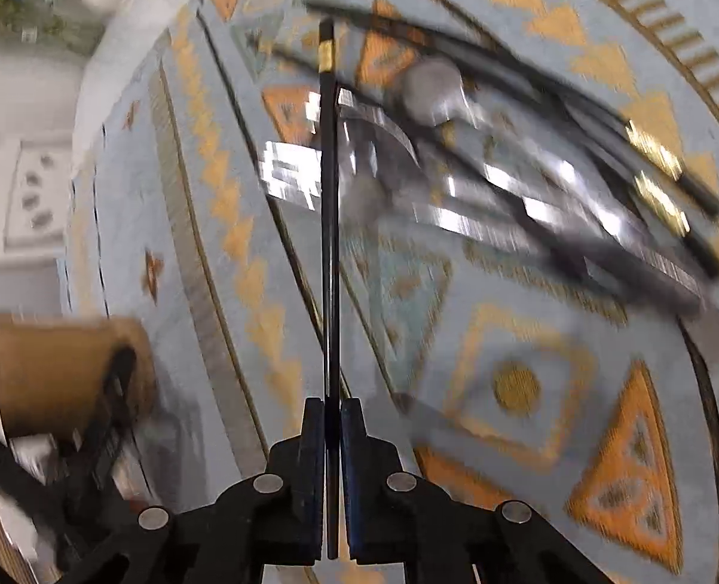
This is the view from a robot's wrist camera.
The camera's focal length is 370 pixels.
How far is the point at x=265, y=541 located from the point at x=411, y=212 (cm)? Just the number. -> 12.0
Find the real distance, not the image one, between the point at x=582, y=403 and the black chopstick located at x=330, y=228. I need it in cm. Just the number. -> 10.8
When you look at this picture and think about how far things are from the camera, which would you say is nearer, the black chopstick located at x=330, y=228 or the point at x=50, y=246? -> black chopstick located at x=330, y=228
